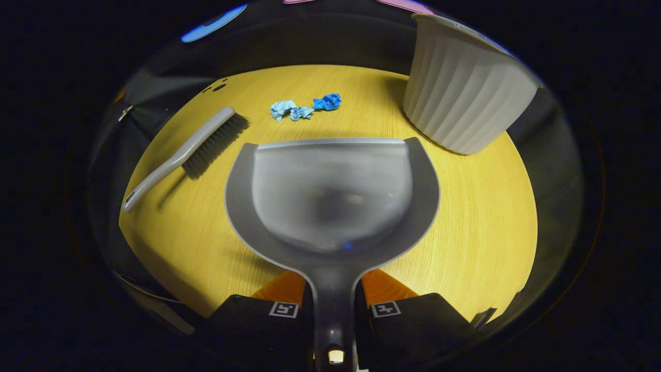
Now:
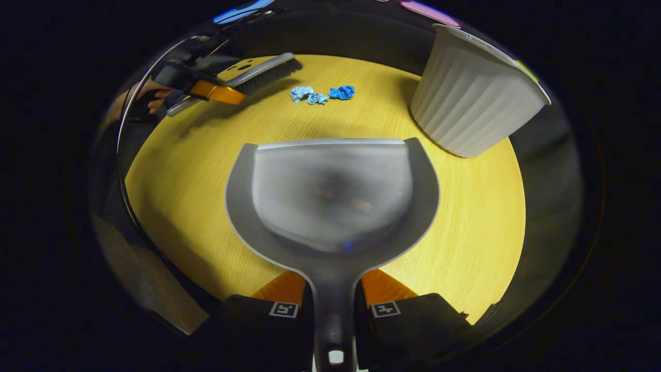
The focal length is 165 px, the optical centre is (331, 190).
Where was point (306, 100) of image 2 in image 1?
[289, 116]
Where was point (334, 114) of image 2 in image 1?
[324, 126]
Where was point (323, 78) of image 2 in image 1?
[303, 90]
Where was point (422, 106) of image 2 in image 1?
[417, 106]
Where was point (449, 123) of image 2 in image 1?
[451, 121]
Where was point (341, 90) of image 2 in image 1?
[325, 99]
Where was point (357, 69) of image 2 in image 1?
[337, 75]
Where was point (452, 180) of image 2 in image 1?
[463, 183]
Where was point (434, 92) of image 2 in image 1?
[429, 89]
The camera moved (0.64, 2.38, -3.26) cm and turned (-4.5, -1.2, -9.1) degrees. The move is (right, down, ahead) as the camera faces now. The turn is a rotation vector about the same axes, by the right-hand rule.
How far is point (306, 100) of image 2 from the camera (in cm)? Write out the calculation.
In image 1: (289, 116)
Lens distortion: too large to triangulate
Estimated depth ~ 29.4 cm
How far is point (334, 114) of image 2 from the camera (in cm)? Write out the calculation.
In image 1: (324, 126)
Lens distortion: too large to triangulate
Estimated depth ~ 27.7 cm
